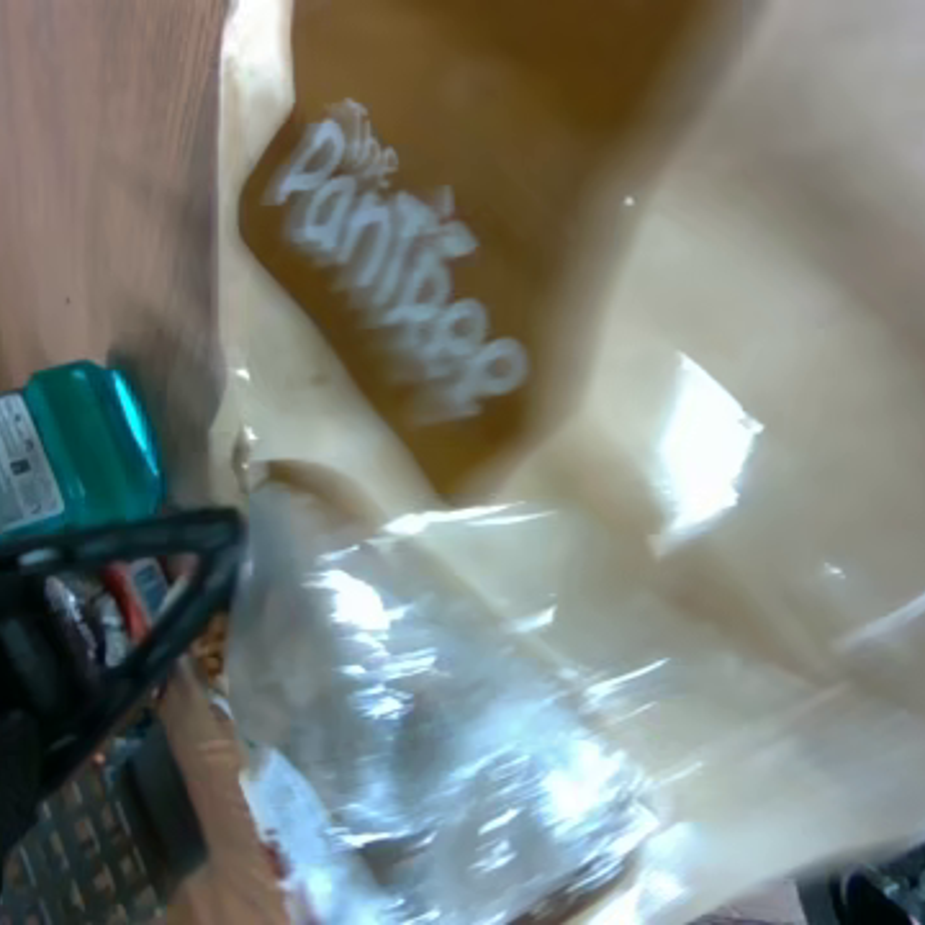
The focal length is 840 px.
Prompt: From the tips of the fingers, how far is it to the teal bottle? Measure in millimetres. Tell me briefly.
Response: Around 279 mm, I'd say.

